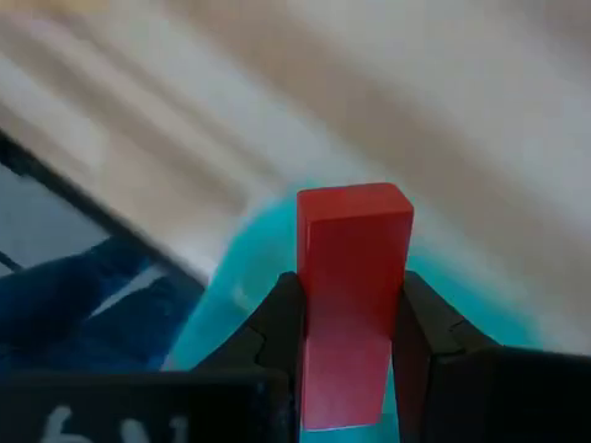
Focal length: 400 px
[request] What's the camera depth reading for the surface at (442, 102)?
[reply] 7.5 in.
[request] Let me check the distance from the surface at (26, 99) to the surface at (442, 102).
[reply] 10.3 in.
[request] The surface at (558, 196) vs the surface at (421, 325): how much deeper into the scene is the first?
[reply] 4.7 in.
[request] Give the depth of the surface at (371, 62) relative to the camera.
[reply] 7.5 in.
[request] Find the depth of the surface at (565, 71).
[reply] 6.7 in.
[request] Length of the straight line joining the surface at (371, 62) and the surface at (421, 325)?
[reply] 6.0 in.
